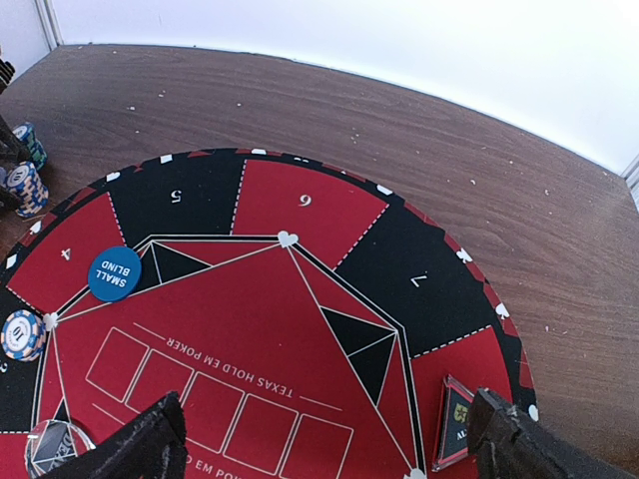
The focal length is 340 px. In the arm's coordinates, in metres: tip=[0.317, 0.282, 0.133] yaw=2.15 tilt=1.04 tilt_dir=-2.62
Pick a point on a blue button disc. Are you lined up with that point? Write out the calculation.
Blue button disc: pixel (116, 269)
Where the gripper would land if it went straight down: (311, 433)
Offset right in the image ≈ -0.156 m
Offset up in the image ≈ 0.105 m
Image right, in the arm's axes = (cos(yaw), sin(yaw)) = (cos(2.15), sin(2.15)) = (-0.547, 0.837)
Image up, in the arm's axes = (-sin(yaw), cos(yaw)) = (-0.837, -0.547)
Move = offset right × image right + offset up × image up = -0.156 × (-0.547, 0.837) + 0.105 × (-0.837, -0.547) = (-0.003, -0.188) m
Goal = tip + move = (0.317, 0.282) + (-0.003, -0.188) = (0.314, 0.094) m
Distance to move = √((-0.003)² + (-0.188)²) = 0.188 m
Lined up (within 0.02 m)? 0.188 ≥ 0.02, so no
